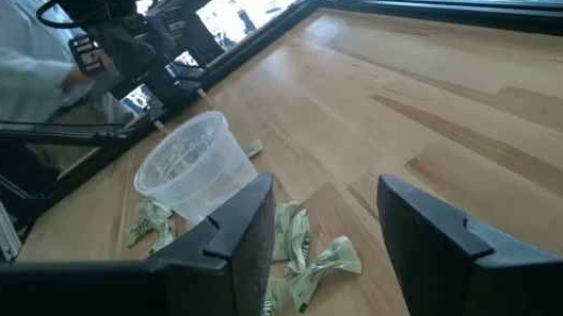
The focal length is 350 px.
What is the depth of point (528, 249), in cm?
6.1
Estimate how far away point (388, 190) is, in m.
0.093
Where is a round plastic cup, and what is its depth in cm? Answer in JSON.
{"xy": [196, 169], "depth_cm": 27.8}
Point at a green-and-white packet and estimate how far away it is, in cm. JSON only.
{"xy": [340, 259], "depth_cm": 23.9}
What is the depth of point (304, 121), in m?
0.424
